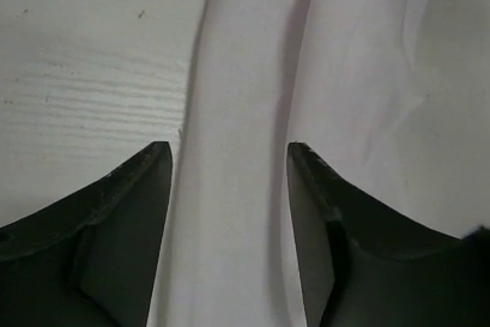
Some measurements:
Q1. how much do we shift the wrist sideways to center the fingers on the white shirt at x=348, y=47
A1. right: 0.077 m

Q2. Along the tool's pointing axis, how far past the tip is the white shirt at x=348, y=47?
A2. 0.146 m

